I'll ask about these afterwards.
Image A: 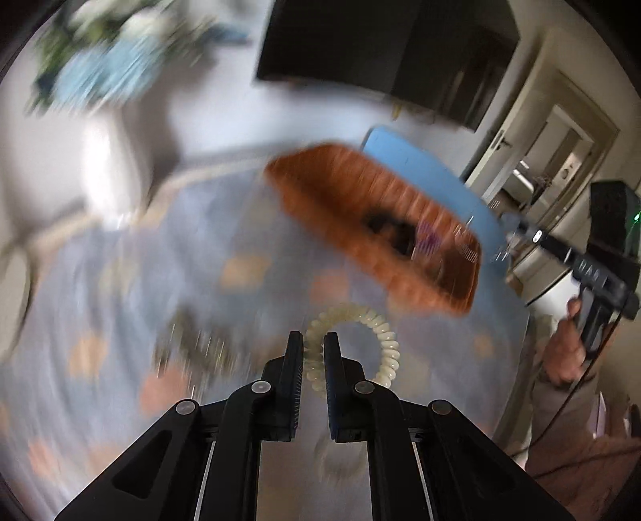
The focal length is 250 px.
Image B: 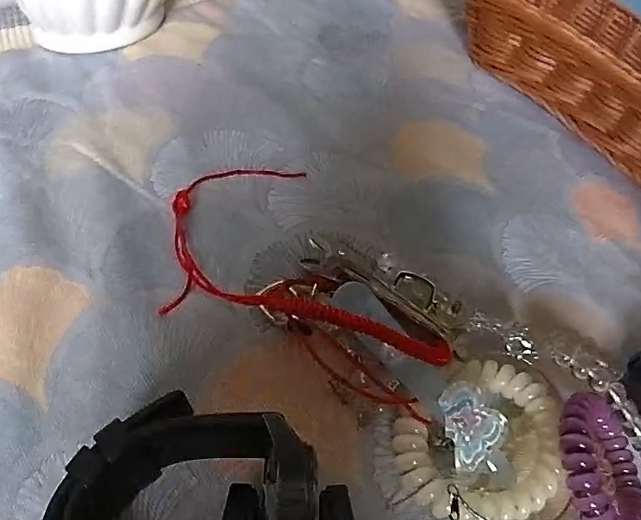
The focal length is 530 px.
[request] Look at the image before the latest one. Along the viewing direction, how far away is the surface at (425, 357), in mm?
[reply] 254 mm
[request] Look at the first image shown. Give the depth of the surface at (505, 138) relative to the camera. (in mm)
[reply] 1102 mm
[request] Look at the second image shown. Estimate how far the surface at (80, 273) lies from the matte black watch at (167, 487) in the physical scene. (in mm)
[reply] 77 mm
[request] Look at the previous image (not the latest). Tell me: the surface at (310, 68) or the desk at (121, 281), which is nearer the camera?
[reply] the desk at (121, 281)
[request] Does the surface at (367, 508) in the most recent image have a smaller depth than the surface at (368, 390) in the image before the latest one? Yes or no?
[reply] no
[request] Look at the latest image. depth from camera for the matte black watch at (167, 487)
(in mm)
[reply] 124 mm
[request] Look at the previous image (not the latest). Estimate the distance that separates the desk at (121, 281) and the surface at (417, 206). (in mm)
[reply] 417 mm
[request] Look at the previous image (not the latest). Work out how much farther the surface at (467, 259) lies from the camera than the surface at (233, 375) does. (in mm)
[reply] 114 mm
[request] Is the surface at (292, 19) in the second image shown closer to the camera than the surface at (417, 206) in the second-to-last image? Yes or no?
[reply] yes
